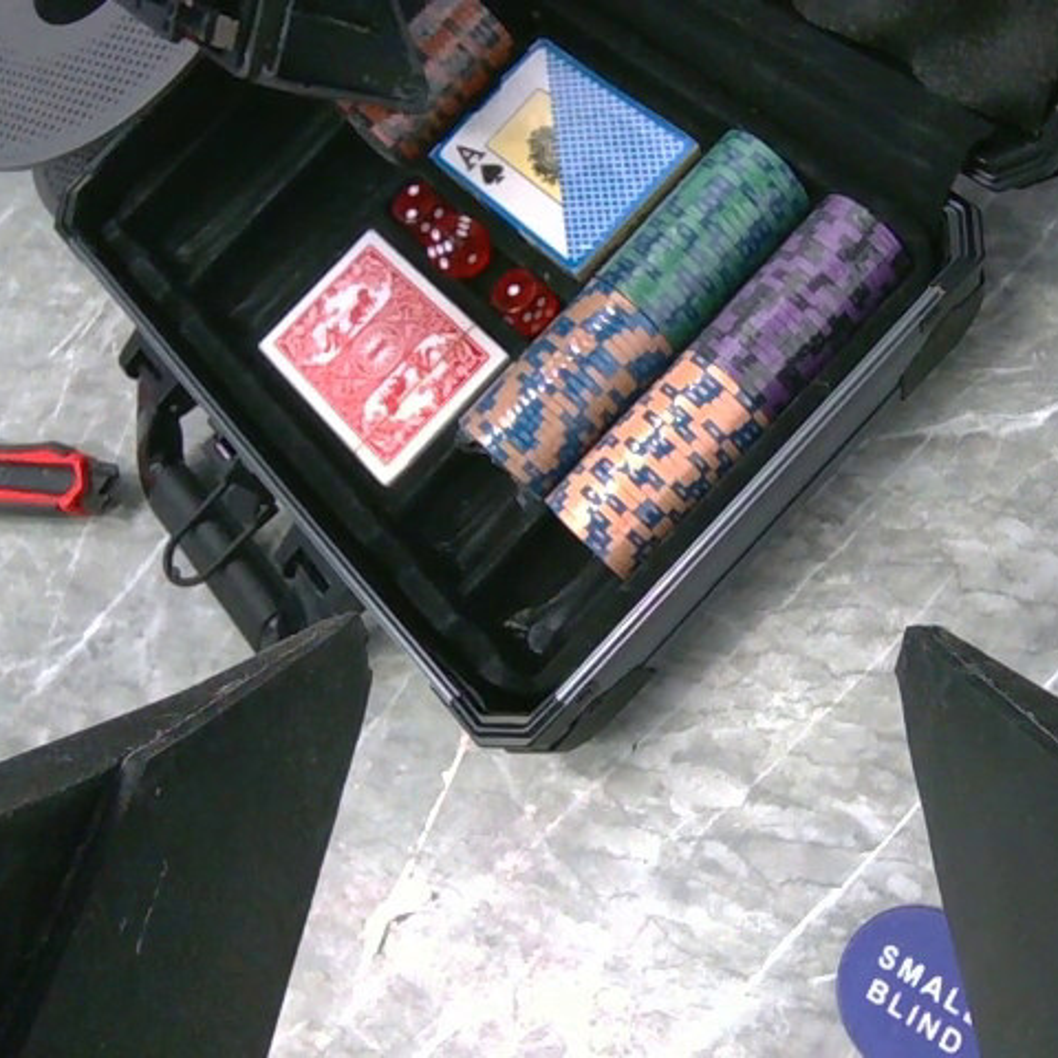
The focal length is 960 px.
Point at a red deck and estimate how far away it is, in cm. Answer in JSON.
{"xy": [382, 353], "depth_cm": 35.8}
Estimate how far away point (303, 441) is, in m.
0.339
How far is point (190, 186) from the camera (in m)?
0.412
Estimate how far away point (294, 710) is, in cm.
12.3
